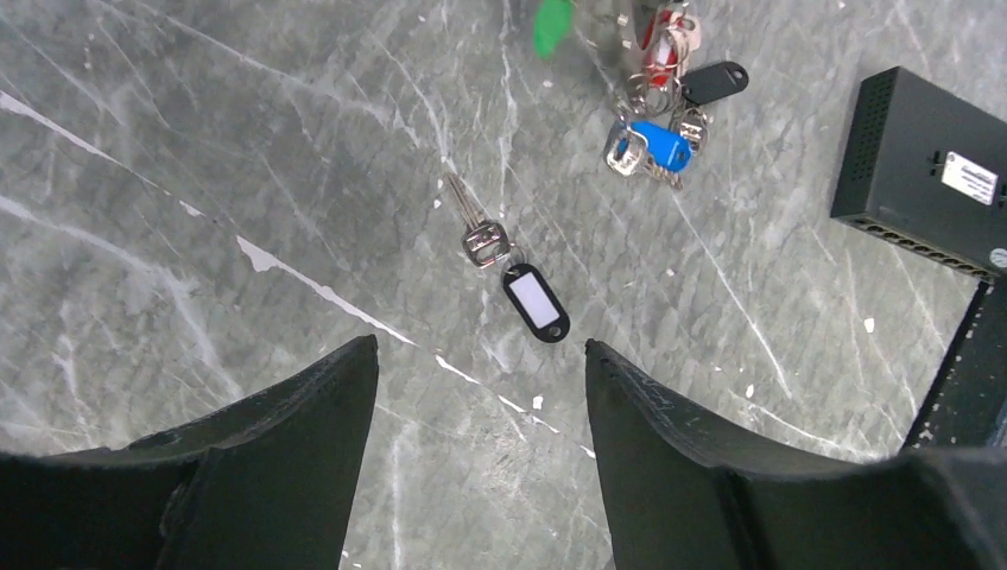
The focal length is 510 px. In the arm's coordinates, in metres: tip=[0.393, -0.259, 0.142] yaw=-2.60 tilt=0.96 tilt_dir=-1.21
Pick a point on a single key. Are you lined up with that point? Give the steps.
Single key: pixel (523, 279)
Going straight down, the gripper lands at: (431, 331)
Offset right in the picture ≈ 0.048 m
Offset up in the picture ≈ 0.029 m
Picture right, in the arm's axes = (cos(yaw), sin(yaw)) = (cos(-2.60), sin(-2.60)) = (-0.857, -0.516)
Picture up, in the arm's axes = (-sin(yaw), cos(yaw)) = (0.516, -0.857)
Move = offset right × picture right + offset up × picture up = 0.048 × (-0.857, -0.516) + 0.029 × (0.516, -0.857) = (-0.026, -0.050) m
Goal = tip + move = (0.393, -0.259) + (-0.026, -0.050) = (0.367, -0.309) m
Distance to move = √((-0.026)² + (-0.050)²) = 0.056 m
Lined up (within 0.02 m)? 0.056 ≥ 0.02, so no
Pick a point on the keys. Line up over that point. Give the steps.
Keys: pixel (653, 143)
Going straight down, the gripper lands at: (431, 331)
Offset right in the picture ≈ 0.128 m
Offset up in the picture ≈ 0.112 m
Picture right, in the arm's axes = (cos(yaw), sin(yaw)) = (cos(-2.60), sin(-2.60)) = (-0.857, -0.516)
Picture up, in the arm's axes = (-sin(yaw), cos(yaw)) = (0.516, -0.857)
Move = offset right × picture right + offset up × picture up = 0.128 × (-0.857, -0.516) + 0.112 × (0.516, -0.857) = (-0.052, -0.162) m
Goal = tip + move = (0.393, -0.259) + (-0.052, -0.162) = (0.341, -0.421) m
Distance to move = √((-0.052)² + (-0.162)²) = 0.170 m
Lined up before the move (within 0.02 m)? 0.170 ≥ 0.02, so no
